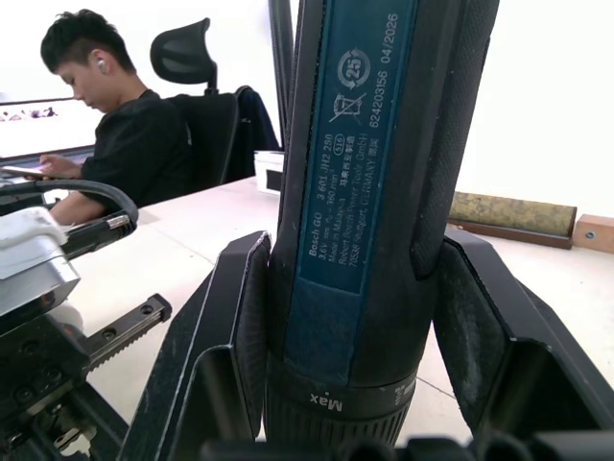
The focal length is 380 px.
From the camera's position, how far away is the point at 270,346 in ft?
0.274

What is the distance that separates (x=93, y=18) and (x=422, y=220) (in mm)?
1112

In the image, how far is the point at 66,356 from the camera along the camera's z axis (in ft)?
0.493

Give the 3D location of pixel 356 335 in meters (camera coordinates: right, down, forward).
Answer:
(0.010, 0.021, 0.075)

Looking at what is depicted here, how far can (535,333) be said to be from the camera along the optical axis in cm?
5.8

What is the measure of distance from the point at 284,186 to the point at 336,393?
45mm

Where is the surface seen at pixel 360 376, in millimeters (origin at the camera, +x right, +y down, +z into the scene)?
(11, 31, 79)

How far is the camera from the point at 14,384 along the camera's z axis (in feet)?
0.457

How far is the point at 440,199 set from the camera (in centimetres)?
6.9

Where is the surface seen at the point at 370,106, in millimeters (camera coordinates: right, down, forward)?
(11, -21, 63)

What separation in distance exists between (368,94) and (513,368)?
0.050 metres

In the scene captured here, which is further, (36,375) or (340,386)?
(36,375)

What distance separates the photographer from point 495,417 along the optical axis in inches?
2.44

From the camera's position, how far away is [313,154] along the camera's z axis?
6.8 cm

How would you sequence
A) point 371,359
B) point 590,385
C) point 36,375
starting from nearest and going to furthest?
point 590,385
point 371,359
point 36,375

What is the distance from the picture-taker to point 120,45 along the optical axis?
93.9 centimetres

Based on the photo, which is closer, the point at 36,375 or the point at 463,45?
the point at 463,45

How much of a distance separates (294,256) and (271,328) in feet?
0.061

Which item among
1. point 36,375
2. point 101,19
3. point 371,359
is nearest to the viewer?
point 371,359

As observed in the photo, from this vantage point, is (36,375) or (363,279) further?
(36,375)

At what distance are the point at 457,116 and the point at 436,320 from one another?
0.043 metres

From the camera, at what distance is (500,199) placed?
488 mm

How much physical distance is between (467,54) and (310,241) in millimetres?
42
